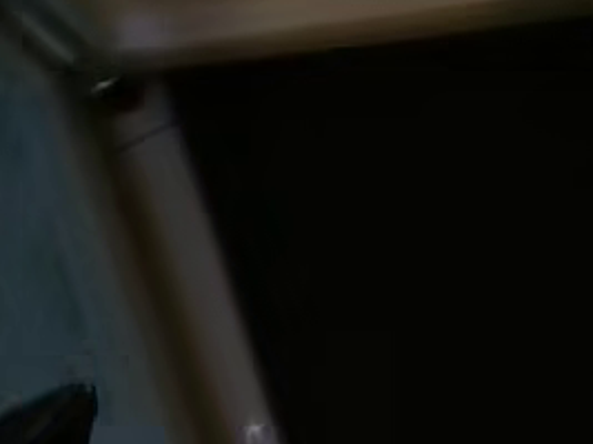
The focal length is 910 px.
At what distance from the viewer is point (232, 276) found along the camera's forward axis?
2.374 ft

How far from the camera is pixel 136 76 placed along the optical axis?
77.8 centimetres

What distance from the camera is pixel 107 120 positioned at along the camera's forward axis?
0.776 m

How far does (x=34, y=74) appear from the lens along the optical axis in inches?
28.19

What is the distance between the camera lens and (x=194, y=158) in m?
0.759

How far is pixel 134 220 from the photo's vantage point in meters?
0.746

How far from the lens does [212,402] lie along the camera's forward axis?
0.703 meters
